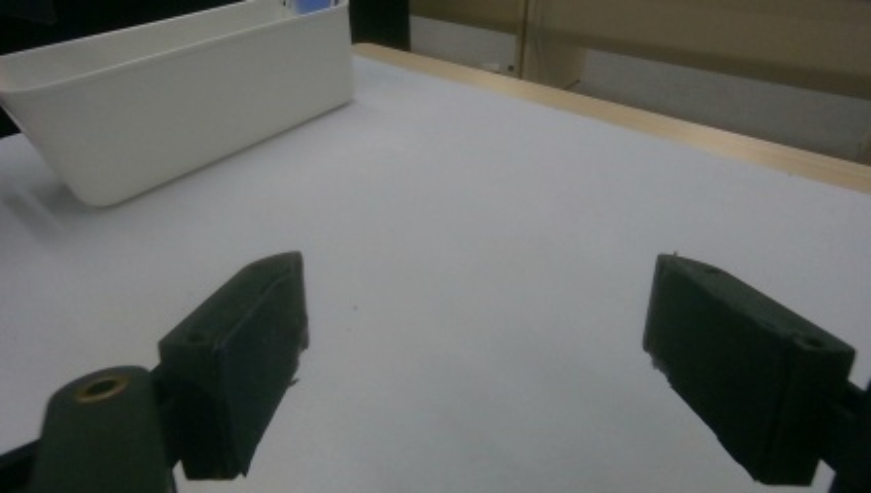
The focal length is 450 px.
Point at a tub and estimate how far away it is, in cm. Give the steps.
Location: (194, 97)
Opposite edges: (26, 136), (349, 63)
Size in pixels = sqrt((349 - 26)**2 + (136 - 63)**2) = 331 px
Real size ~ 25.1 cm
Depth = focal length * real size / size in pixels = 450 * 25.1 / 331 = 34.1 cm
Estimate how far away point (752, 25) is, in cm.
127.4
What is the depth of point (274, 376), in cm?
7.8
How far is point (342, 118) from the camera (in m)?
0.43
